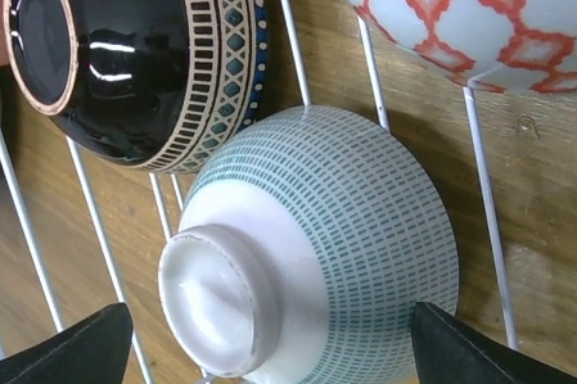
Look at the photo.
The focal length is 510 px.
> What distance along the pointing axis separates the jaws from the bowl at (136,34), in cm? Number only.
7.3
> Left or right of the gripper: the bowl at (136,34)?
left
